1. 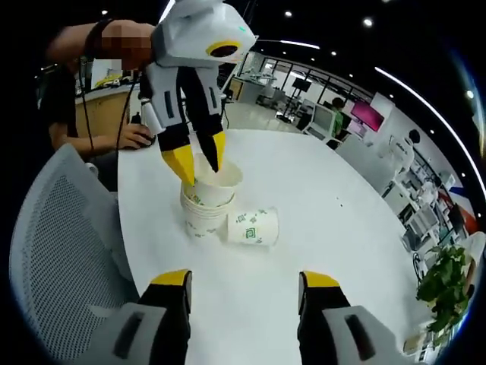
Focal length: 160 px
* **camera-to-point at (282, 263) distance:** 10.7 inches
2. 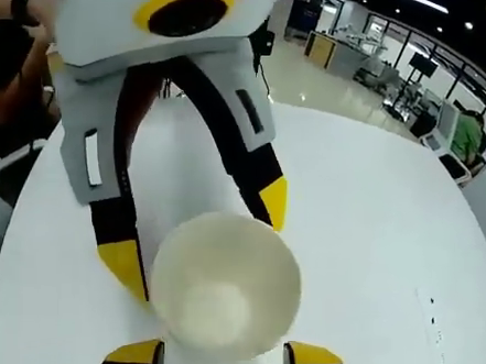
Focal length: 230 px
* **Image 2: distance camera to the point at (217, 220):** 4.7 inches
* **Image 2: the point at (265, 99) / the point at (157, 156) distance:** 9.1 inches
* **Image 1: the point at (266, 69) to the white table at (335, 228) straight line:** 246.3 inches
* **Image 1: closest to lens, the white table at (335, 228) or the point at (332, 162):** the white table at (335, 228)
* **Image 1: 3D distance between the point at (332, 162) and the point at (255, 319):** 33.2 inches
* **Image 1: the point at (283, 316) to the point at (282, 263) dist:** 4.0 inches
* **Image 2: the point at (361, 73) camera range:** 154.5 inches
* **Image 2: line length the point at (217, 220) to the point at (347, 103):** 132.9 inches
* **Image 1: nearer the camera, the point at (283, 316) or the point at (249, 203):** the point at (283, 316)
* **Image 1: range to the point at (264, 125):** 126.1 inches
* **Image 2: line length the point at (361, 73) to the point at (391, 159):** 180.2 inches
